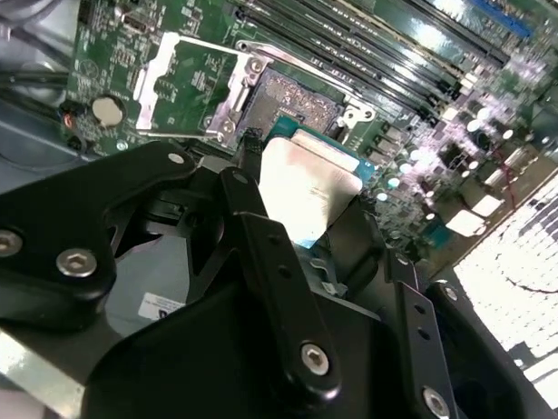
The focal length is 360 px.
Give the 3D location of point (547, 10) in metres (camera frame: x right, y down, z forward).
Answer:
(0.115, -0.085, 0.153)

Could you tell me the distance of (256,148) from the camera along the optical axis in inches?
5.24

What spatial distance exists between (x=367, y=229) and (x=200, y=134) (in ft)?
0.54

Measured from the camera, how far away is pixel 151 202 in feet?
0.32

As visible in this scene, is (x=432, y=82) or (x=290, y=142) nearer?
(x=290, y=142)

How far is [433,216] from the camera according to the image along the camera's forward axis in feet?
0.96

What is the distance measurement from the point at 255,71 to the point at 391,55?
0.09 meters

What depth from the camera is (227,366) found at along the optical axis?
0.06m

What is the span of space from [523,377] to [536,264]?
16.5 centimetres

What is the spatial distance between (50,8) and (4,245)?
167 millimetres

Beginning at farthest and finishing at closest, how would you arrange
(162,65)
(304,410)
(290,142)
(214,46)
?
(214,46)
(162,65)
(290,142)
(304,410)

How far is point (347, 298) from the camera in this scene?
0.12 meters

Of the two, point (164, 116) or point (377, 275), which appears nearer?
point (377, 275)

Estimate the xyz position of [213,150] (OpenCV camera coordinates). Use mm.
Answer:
(-48, -43, 263)

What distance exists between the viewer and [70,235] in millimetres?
64

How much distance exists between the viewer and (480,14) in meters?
0.21

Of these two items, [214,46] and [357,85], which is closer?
[214,46]

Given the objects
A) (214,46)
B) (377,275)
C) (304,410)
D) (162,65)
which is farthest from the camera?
(214,46)

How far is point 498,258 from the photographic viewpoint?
247 mm

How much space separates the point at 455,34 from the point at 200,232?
0.20m

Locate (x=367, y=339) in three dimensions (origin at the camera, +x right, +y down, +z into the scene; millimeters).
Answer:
(20, 30, 82)

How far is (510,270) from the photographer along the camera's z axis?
23.5cm

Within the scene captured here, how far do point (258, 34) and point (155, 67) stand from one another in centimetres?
7.0
